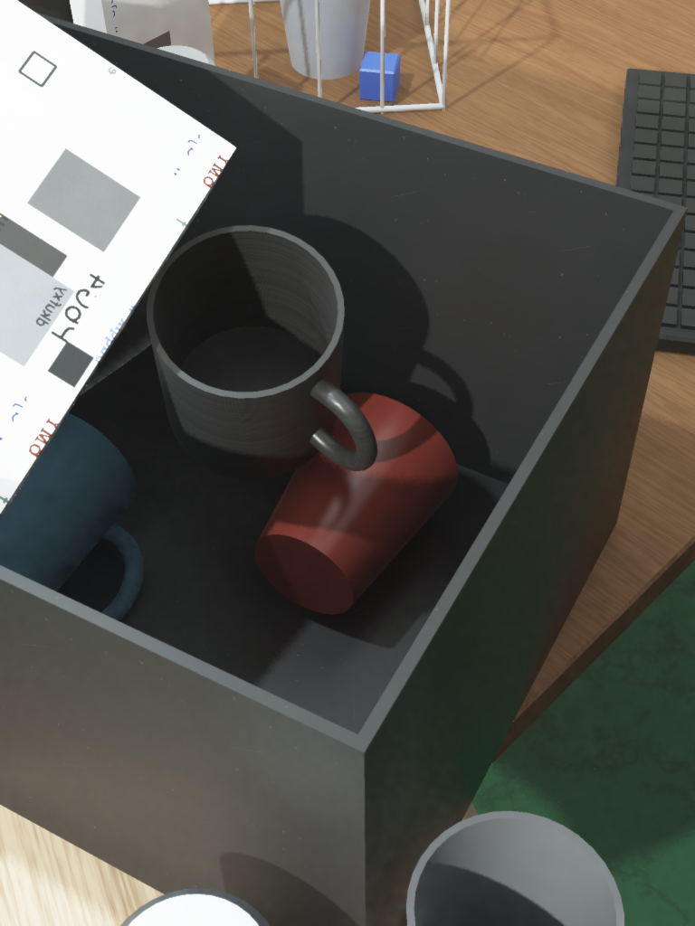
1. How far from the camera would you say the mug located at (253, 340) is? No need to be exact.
approximately 0.70 m
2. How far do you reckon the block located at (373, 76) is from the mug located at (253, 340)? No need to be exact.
approximately 0.38 m
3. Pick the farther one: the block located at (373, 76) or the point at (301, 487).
the block located at (373, 76)
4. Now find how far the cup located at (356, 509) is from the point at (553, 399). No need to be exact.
approximately 0.12 m
